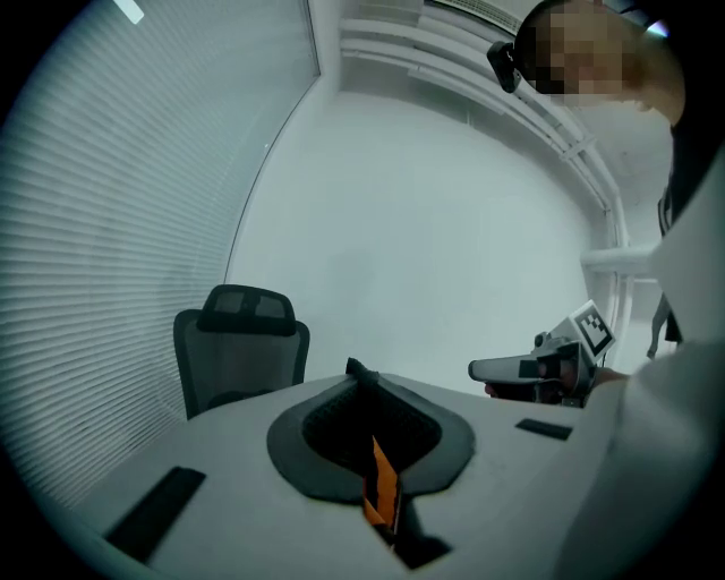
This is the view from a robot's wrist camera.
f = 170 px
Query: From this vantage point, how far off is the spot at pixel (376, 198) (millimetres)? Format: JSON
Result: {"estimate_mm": 918}
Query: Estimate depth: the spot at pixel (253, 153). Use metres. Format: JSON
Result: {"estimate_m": 0.555}
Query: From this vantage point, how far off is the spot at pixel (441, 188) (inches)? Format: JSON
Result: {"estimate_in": 36.5}
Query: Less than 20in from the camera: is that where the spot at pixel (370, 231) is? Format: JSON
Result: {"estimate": false}
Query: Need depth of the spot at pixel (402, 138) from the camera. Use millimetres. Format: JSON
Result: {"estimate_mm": 912}
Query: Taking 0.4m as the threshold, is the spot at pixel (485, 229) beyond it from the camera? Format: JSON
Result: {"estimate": true}
